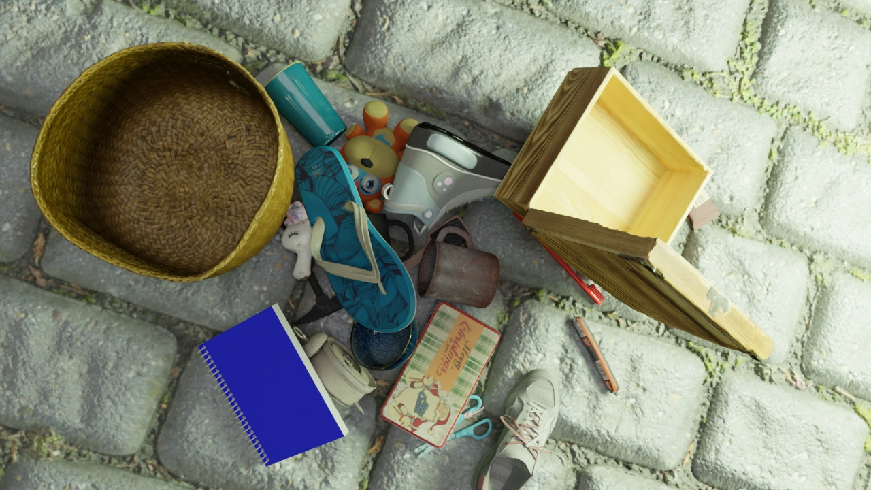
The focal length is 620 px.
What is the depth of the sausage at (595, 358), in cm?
103.2
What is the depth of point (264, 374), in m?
0.901
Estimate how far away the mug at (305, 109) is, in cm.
95.4
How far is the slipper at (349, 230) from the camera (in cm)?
88.8
